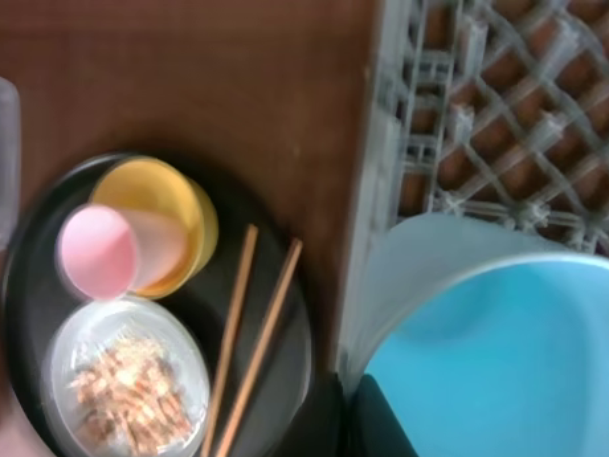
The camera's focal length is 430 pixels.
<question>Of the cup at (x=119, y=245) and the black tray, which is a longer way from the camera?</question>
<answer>the black tray</answer>
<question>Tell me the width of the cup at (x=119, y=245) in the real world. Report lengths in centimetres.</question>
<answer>9.6 centimetres</answer>
